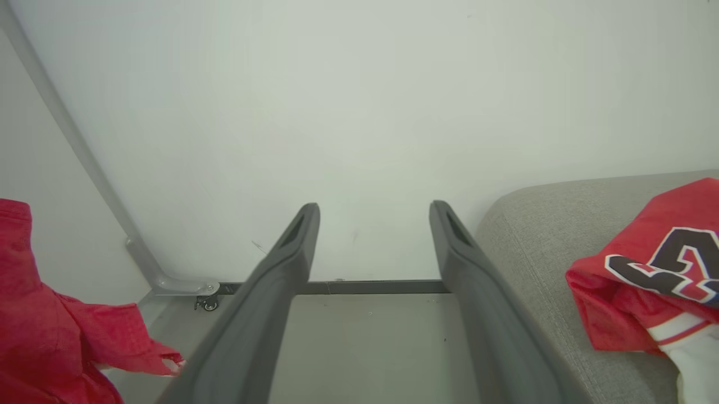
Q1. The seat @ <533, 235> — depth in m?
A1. 0.359 meters

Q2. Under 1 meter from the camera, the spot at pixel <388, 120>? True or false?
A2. True

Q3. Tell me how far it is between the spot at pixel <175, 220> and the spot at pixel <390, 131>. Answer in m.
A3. 0.598 meters

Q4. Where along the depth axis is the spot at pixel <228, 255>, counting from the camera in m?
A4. 0.751 meters

